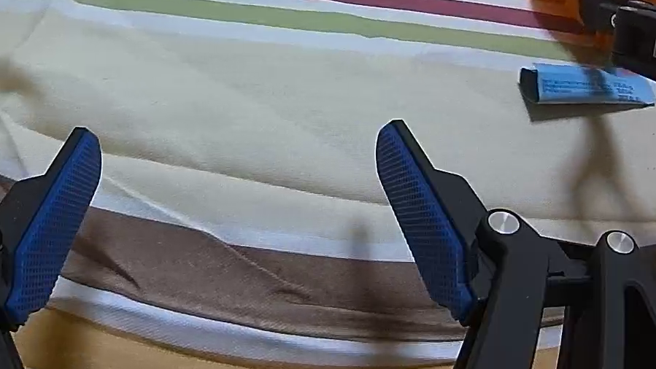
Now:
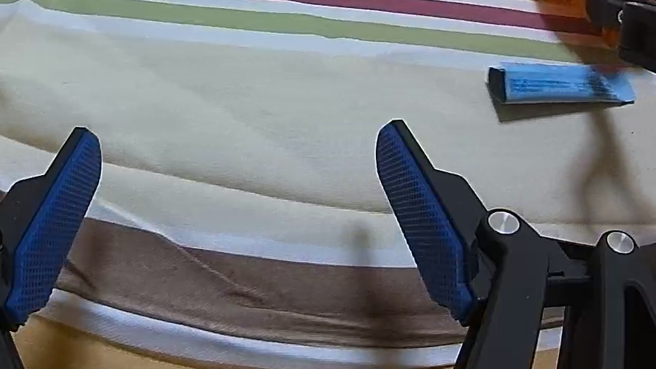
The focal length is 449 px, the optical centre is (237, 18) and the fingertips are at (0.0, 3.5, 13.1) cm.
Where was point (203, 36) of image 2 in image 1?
[247, 34]
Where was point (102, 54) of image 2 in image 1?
[141, 49]
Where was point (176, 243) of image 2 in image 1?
[224, 241]
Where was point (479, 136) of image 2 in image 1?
[503, 135]
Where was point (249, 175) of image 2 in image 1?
[296, 172]
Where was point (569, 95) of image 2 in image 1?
[595, 96]
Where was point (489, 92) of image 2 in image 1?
[521, 92]
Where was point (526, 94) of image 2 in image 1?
[557, 94]
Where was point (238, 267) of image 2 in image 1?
[285, 264]
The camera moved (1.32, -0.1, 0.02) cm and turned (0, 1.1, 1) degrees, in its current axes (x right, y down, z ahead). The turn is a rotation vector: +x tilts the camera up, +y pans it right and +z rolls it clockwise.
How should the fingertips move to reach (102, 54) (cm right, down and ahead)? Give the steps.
In image 1: (141, 49)
Lens distortion: too large to triangulate
Estimated depth ≈ 17.6 cm
Right of the camera ≈ -5.5 cm
Down from the camera ≈ 1.4 cm
Offset = (right, down, depth) - fingertips = (-5.5, 1.4, 17.6) - (0.0, 3.5, 13.1) = (-5.5, -2.1, 4.5) cm
Is that point where the fingertips would close? no
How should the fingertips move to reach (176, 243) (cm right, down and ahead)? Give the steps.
In image 1: (224, 241)
Lens distortion: too large to triangulate
Estimated depth ≈ 12.4 cm
Right of the camera ≈ -1.8 cm
Down from the camera ≈ 6.9 cm
Offset = (right, down, depth) - fingertips = (-1.8, 6.9, 12.4) - (0.0, 3.5, 13.1) = (-1.8, 3.4, -0.7) cm
Is that point where the fingertips would close? no
